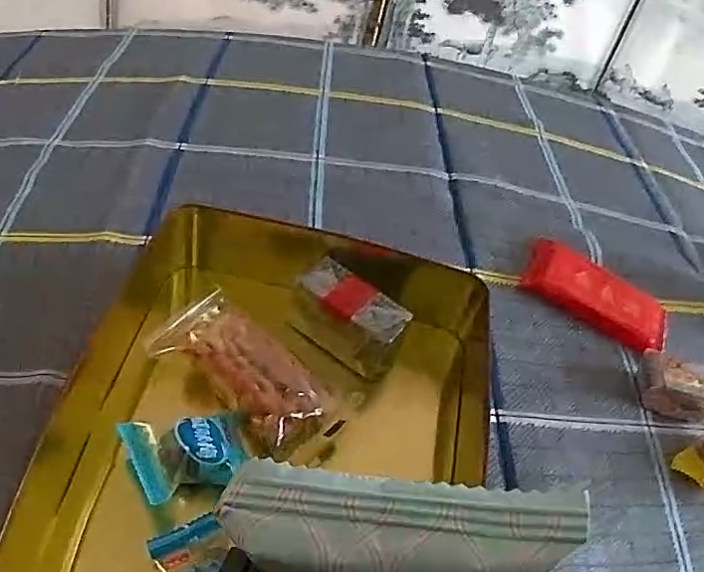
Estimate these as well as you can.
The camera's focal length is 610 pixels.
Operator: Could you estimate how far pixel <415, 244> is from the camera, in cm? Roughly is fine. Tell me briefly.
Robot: Maybe 41 centimeters.
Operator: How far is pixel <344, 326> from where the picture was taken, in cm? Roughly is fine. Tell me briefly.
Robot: Roughly 31 centimeters.
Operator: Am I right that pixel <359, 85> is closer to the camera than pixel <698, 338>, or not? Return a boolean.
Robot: false
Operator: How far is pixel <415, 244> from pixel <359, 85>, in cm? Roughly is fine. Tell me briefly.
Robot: It's about 23 centimeters.
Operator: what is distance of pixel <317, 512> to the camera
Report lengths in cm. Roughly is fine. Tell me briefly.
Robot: Approximately 9 centimeters.
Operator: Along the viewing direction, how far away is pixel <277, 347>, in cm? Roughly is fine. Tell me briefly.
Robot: Roughly 30 centimeters from the viewpoint.
